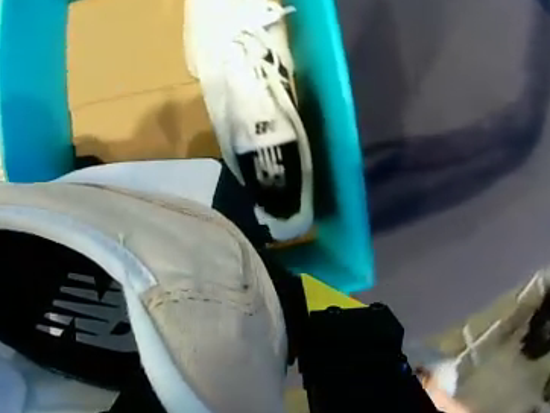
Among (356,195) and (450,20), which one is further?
(450,20)

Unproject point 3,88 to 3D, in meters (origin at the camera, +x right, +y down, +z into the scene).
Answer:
(-0.237, -0.089, 0.190)

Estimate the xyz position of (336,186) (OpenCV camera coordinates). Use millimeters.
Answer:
(57, -18, 292)

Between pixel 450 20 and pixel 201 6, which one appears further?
pixel 450 20

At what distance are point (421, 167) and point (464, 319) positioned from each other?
12.11 inches

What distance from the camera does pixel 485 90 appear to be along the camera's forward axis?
401 mm

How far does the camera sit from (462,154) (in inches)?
16.31

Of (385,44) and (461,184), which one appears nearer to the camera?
(385,44)

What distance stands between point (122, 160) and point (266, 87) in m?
0.195

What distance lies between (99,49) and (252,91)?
0.707ft

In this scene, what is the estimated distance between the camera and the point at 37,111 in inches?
9.75

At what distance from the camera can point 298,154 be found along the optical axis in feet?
0.923

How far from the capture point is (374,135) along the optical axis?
387mm

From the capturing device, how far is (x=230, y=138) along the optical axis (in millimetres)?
264

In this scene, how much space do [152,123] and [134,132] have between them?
0.080 feet

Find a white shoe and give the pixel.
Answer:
[178, 290]

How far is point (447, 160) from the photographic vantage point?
1.350 ft

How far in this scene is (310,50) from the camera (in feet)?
0.910
